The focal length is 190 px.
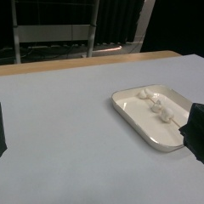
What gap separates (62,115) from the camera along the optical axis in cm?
31.3

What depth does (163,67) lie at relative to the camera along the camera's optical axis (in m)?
0.559

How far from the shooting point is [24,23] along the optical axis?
65.45 inches

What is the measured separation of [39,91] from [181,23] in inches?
45.31

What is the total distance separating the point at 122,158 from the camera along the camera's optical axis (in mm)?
261

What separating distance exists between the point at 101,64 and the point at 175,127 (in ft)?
0.846

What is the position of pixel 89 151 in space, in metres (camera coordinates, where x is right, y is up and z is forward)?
(-0.018, -0.070, 0.260)

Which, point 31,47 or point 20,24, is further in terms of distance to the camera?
point 31,47

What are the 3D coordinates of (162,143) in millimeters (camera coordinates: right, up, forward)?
(92, -65, 298)

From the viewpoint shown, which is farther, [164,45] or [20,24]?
[20,24]

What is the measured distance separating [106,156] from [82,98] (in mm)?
139

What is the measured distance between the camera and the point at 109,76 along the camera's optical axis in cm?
46.3

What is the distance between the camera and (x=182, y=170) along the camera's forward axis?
10.44 inches

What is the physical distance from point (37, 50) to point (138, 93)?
75.39 inches

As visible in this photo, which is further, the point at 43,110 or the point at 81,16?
the point at 81,16

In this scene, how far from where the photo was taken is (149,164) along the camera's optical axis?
263 millimetres

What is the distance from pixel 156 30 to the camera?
1427 mm

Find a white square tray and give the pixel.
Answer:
(134, 117)
